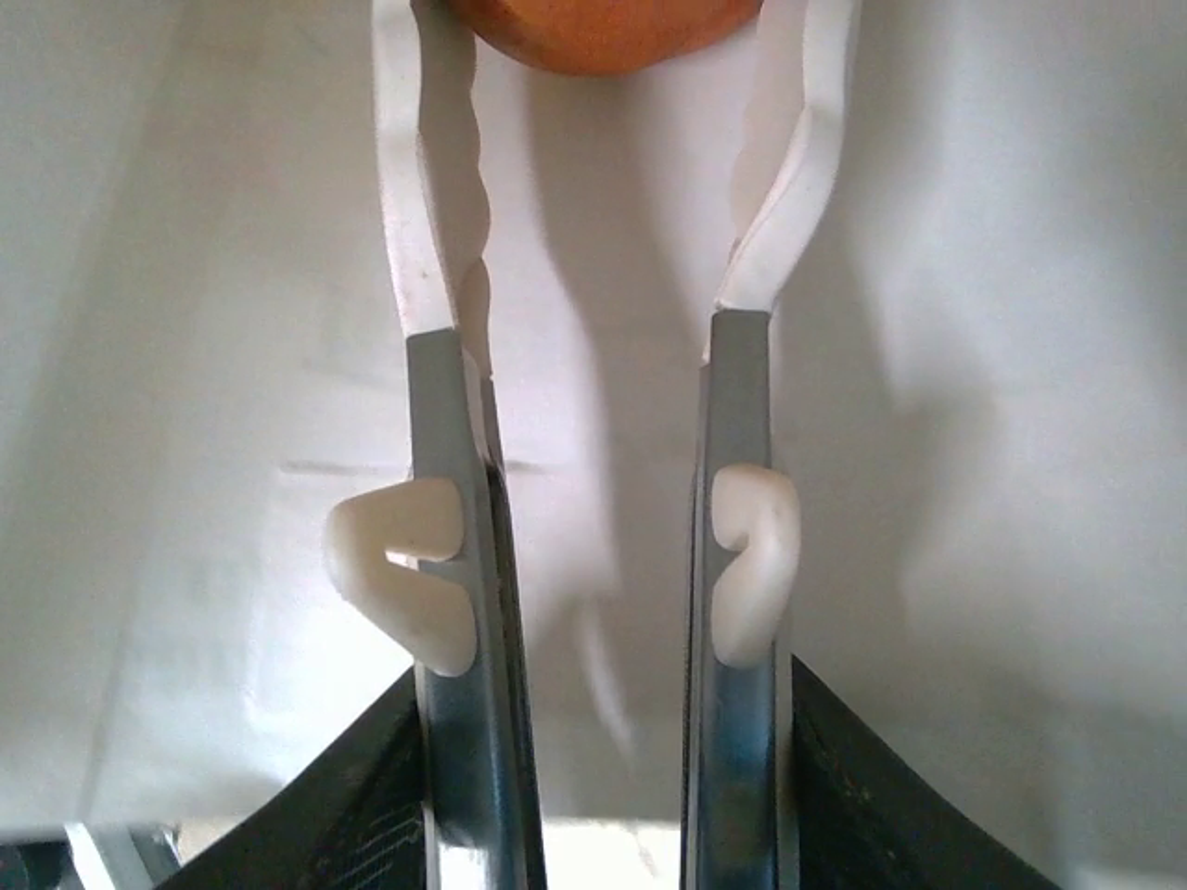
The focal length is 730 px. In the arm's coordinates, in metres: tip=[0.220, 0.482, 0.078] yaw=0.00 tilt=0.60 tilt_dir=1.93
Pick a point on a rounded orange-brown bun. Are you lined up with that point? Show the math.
Rounded orange-brown bun: pixel (553, 36)
Where the gripper would land if lowered vertically: (675, 611)
Gap right in the picture ≈ -0.012 m
Gap up in the picture ≈ 0.101 m
Picture right, in the arm's axes = (cos(yaw), sin(yaw)) = (cos(0.00), sin(0.00)) = (1.000, 0.000)
Picture up, in the arm's axes = (-sin(yaw), cos(yaw)) = (0.000, 1.000)
Move = gap right × picture right + gap up × picture up = -0.012 × (1.000, 0.000) + 0.101 × (0.000, 1.000) = (-0.012, 0.101) m
Goal = tip + move = (0.220, 0.482) + (-0.012, 0.101) = (0.208, 0.583) m
Distance to move = √((-0.012)² + 0.101²) = 0.102 m
Lined up (within 0.02 m)? 0.102 ≥ 0.02, so no
